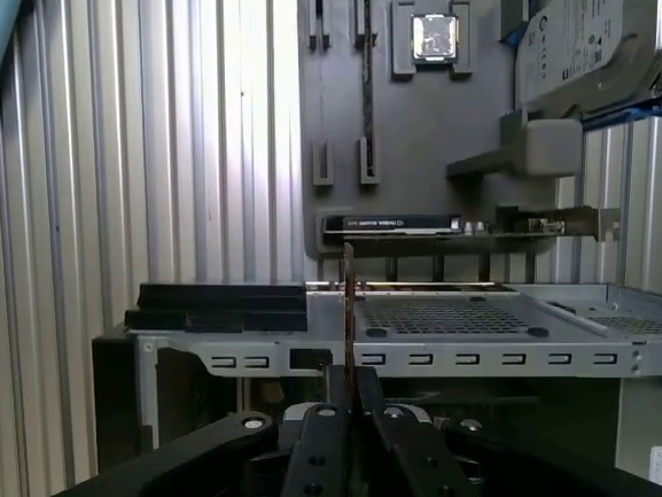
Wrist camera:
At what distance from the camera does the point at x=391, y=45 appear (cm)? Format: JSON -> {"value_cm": 35.4}
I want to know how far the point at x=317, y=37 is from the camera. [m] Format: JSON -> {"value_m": 0.352}
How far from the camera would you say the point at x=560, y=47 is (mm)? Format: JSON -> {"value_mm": 303}
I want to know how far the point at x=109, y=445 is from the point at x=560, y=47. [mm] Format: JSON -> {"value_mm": 354}
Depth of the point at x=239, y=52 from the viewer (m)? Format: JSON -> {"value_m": 0.360}
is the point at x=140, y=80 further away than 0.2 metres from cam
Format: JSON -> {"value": true}
